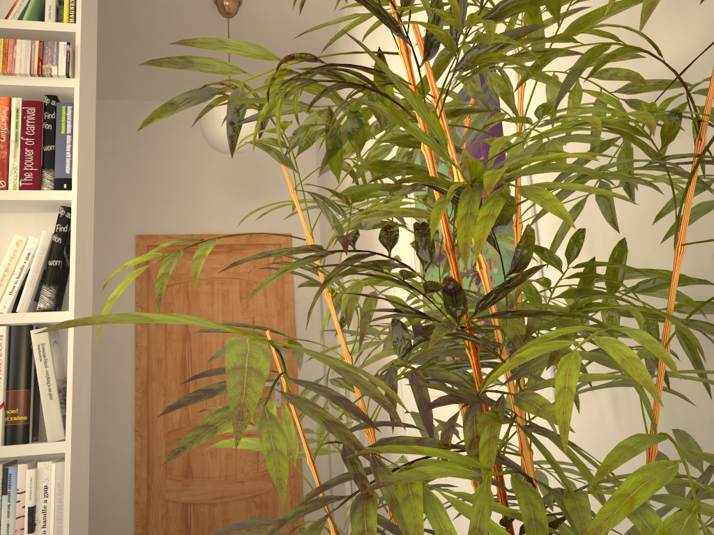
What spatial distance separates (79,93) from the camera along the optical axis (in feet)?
6.18

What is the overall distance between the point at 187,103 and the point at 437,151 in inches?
16.2

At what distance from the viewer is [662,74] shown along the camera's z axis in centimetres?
90

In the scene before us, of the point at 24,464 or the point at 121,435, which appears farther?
the point at 121,435

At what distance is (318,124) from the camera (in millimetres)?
695

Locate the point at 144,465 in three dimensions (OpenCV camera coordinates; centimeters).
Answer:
(-118, 113, 345)

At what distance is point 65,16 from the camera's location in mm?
1922

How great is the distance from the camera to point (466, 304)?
0.54 metres

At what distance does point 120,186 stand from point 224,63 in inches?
130

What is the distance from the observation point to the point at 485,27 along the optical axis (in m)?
0.40

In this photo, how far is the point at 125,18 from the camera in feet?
9.89

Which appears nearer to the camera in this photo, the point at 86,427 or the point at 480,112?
the point at 480,112

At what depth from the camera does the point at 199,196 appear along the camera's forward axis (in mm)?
3828

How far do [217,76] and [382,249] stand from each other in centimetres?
174

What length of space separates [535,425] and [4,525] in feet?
5.43

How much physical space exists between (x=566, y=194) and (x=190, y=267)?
3.33m

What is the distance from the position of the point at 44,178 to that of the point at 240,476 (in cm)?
230

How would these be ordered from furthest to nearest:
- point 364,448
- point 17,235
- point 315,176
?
point 315,176 → point 17,235 → point 364,448

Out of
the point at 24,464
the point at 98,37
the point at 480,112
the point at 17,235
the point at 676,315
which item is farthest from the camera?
the point at 98,37

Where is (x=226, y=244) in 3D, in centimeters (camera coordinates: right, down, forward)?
(-80, -12, 379)

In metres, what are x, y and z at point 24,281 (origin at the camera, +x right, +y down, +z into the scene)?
(-0.96, 0.05, 1.79)

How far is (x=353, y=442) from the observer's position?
0.44 meters

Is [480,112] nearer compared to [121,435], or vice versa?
[480,112]
